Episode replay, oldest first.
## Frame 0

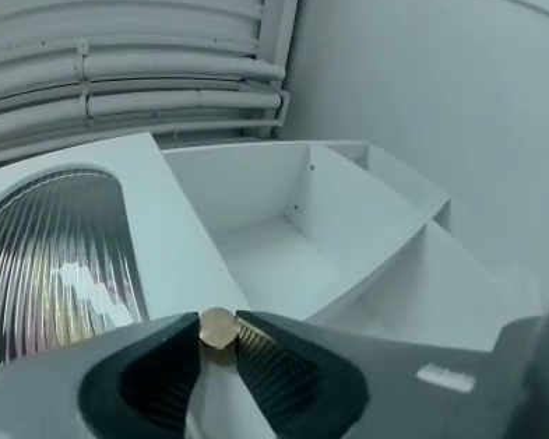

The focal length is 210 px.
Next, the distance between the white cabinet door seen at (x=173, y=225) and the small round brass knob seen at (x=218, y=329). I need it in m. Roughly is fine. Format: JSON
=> {"value_m": 0.09}
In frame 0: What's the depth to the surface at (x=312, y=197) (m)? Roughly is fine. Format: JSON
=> {"value_m": 0.58}
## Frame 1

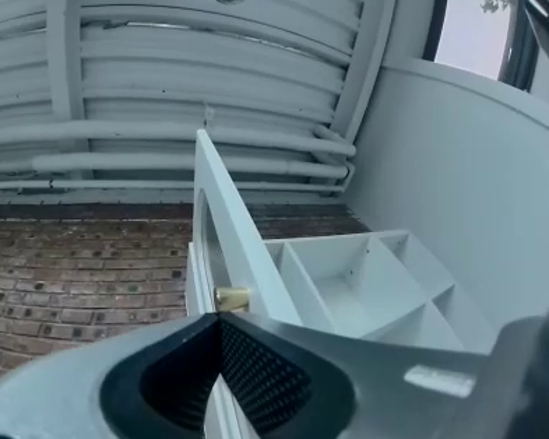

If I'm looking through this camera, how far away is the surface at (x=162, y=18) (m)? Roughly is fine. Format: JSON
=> {"value_m": 0.75}
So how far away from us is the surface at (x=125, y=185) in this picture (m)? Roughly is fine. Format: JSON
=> {"value_m": 0.88}
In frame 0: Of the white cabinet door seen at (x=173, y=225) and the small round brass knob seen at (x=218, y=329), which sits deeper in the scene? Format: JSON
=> {"value": "white cabinet door"}
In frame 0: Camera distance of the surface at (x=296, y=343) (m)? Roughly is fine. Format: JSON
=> {"value_m": 0.08}
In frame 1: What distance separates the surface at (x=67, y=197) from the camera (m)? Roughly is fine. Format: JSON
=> {"value_m": 0.80}
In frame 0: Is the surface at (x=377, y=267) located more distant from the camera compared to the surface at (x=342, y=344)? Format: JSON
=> {"value": true}
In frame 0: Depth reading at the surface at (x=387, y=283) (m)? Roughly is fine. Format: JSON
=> {"value_m": 0.46}
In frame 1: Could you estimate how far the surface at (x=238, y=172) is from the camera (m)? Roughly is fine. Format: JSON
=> {"value_m": 1.15}
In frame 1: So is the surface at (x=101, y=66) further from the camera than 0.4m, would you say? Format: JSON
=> {"value": true}
